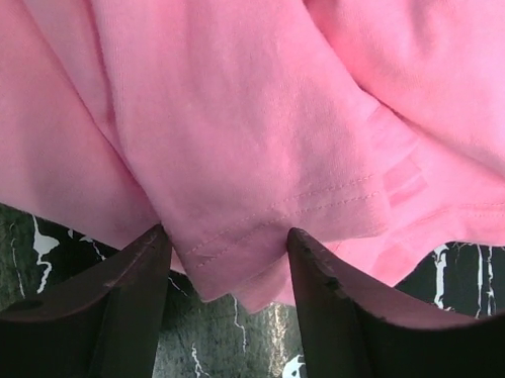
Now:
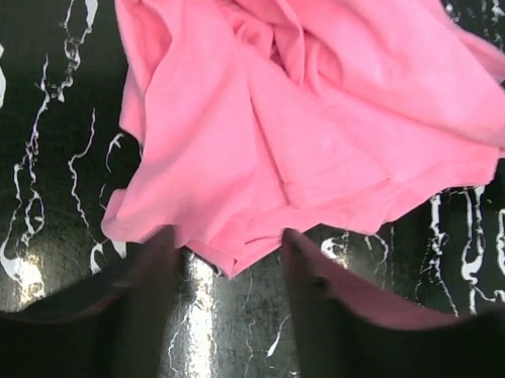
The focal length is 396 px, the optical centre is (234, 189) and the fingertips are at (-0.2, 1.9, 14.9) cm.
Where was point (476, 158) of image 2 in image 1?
[499, 205]
